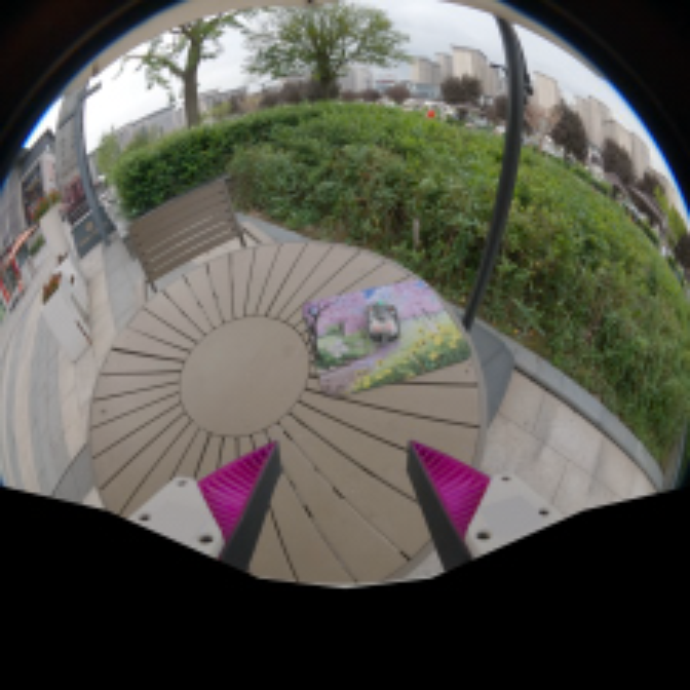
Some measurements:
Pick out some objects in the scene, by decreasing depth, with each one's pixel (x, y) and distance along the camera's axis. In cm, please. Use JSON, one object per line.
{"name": "brown slatted chair", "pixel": [198, 220], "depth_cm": 95.8}
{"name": "colorful floral placemat", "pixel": [346, 361], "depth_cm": 44.9}

